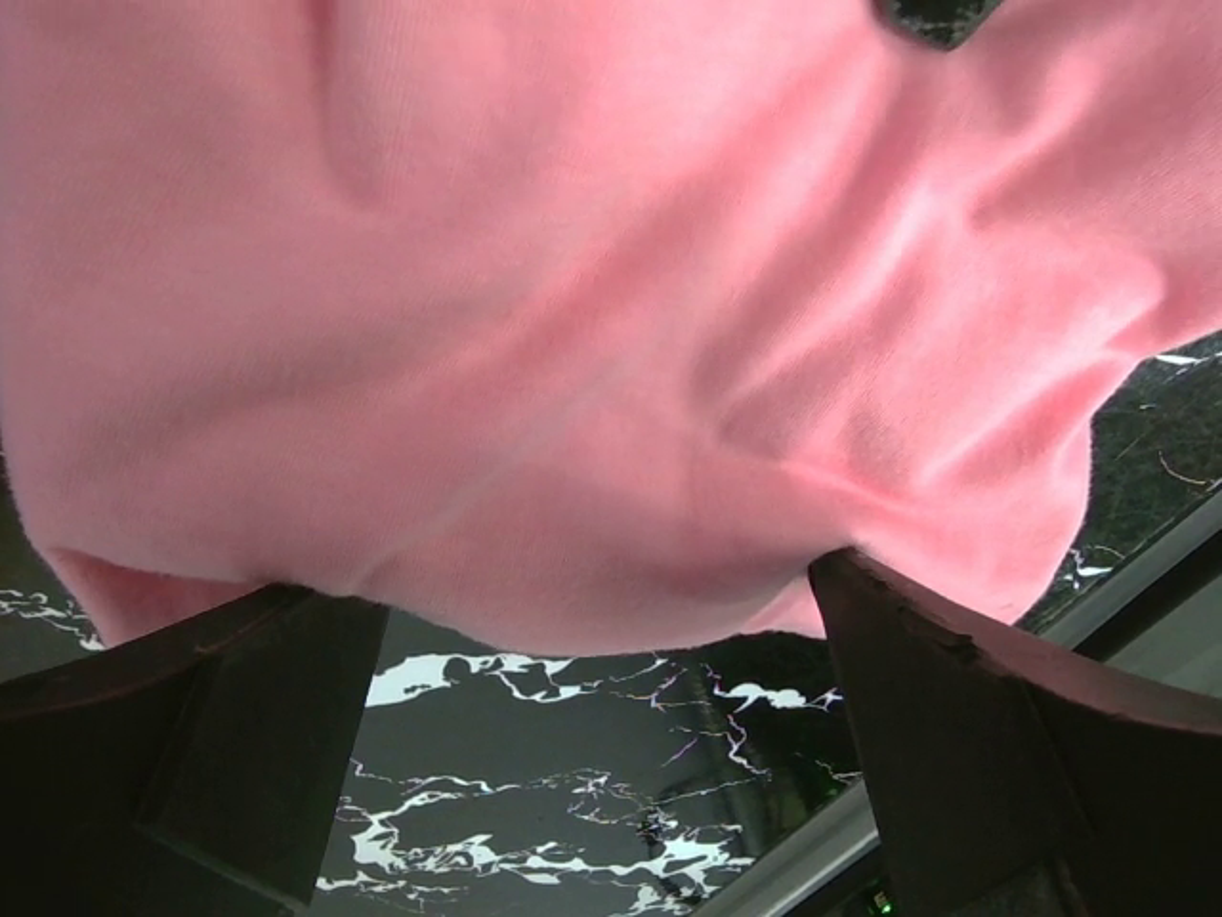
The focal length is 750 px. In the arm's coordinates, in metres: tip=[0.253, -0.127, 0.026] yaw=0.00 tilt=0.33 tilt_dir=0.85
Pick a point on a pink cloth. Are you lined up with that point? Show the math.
Pink cloth: pixel (527, 323)
Going straight down, the gripper lands at: (604, 562)
Gap right in the picture ~ -0.011 m
Gap up in the picture ~ 0.048 m
Picture right, in the arm's axes = (cos(yaw), sin(yaw)) = (cos(0.00), sin(0.00)) = (1.000, 0.000)
Picture up, in the arm's axes = (-sin(yaw), cos(yaw)) = (0.000, 1.000)
Move = gap right * picture right + gap up * picture up = -0.011 * (1.000, 0.000) + 0.048 * (0.000, 1.000) = (-0.011, 0.048) m
Goal = tip + move = (0.253, -0.127) + (-0.011, 0.048) = (0.242, -0.079) m
Distance to move = sqrt((-0.011)**2 + 0.048**2) = 0.049 m
Lined up (within 0.02 m)? 0.049 >= 0.02, so no
